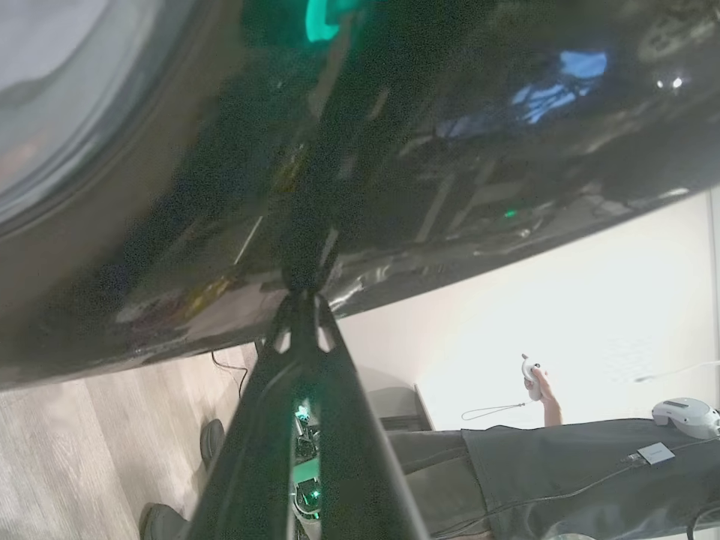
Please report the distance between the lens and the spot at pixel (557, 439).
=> The depth at the spot at pixel (557, 439) is 93.1 cm.
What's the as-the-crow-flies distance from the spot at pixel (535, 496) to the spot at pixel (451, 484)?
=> The spot at pixel (535, 496) and the spot at pixel (451, 484) sit about 17.4 cm from each other.
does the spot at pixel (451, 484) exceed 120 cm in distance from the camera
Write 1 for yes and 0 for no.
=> 0
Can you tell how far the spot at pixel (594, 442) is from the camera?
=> The depth at the spot at pixel (594, 442) is 91.9 cm.
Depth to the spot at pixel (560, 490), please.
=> The distance between the lens and the spot at pixel (560, 490) is 84.8 cm.
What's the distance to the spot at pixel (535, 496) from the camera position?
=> The spot at pixel (535, 496) appears at a camera distance of 84.5 cm.
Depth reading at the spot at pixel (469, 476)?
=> The camera is separated from the spot at pixel (469, 476) by 89.0 cm.
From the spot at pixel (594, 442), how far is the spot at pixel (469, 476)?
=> distance from the spot at pixel (594, 442) to the spot at pixel (469, 476) is roughly 30.3 cm
